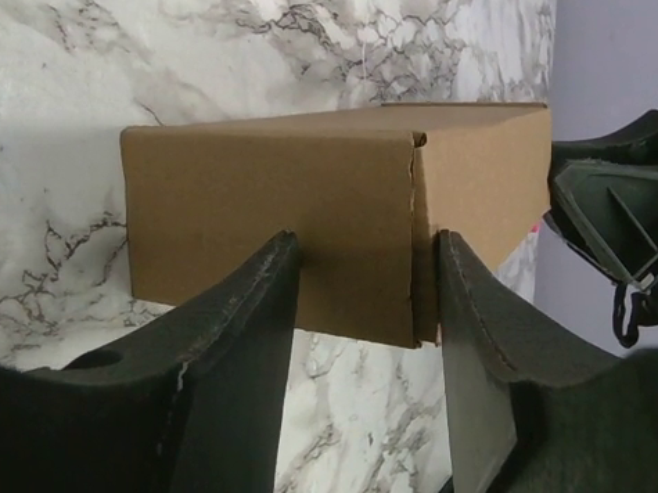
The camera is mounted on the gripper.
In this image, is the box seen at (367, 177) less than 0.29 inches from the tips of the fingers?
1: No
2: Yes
1
